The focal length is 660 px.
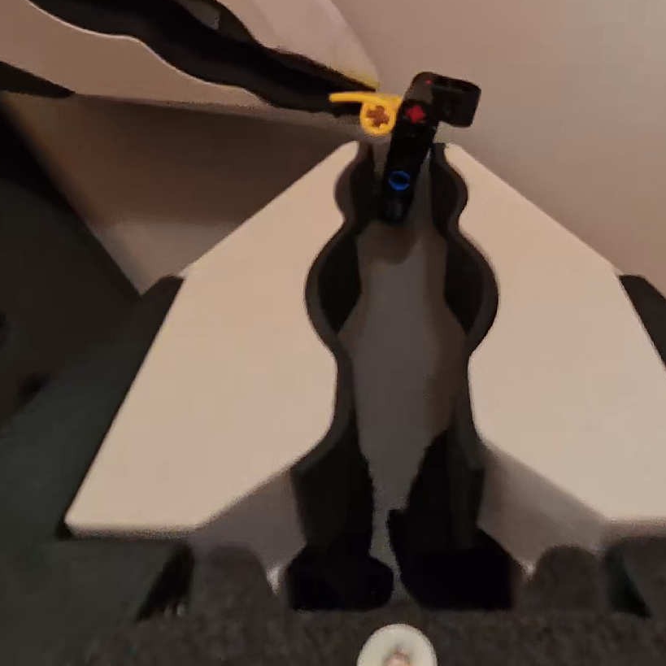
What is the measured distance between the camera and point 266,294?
0.094 meters

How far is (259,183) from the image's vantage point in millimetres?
172

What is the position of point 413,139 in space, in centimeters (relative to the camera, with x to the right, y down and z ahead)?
(1.7, -4.1, 13.0)

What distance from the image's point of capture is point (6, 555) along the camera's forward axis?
2.75 inches

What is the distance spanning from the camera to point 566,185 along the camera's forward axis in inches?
5.68

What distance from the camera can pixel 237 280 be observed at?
9.7 centimetres

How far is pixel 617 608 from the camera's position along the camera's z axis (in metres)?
0.065

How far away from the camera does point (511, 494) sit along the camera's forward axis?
0.070 meters

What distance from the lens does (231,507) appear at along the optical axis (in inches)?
2.78

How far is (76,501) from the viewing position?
0.073m
